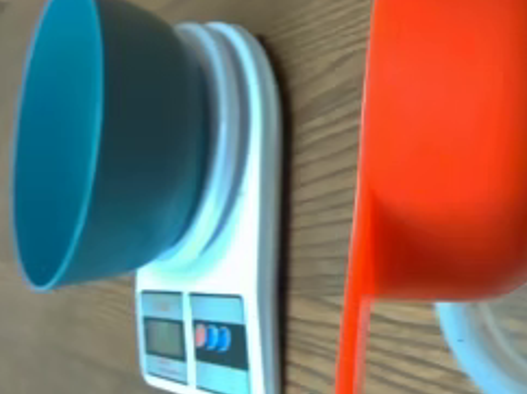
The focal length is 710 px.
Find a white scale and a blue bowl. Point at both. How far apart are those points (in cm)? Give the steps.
White scale: pixel (207, 286), depth ≈ 39.1 cm
Blue bowl: pixel (112, 107), depth ≈ 31.4 cm
Difference across the image ≈ 9.3 cm
Depth difference = 39.1 - 31.4 = 7.7 cm
Straight-line distance = sqrt(difference across the image^2 + depth difference^2) = sqrt(9.3^2 + 7.7^2) = 12.1 cm
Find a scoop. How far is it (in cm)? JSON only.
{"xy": [473, 57], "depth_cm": 9.2}
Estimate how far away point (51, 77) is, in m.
0.435
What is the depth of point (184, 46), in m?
0.367
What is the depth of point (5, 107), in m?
0.930
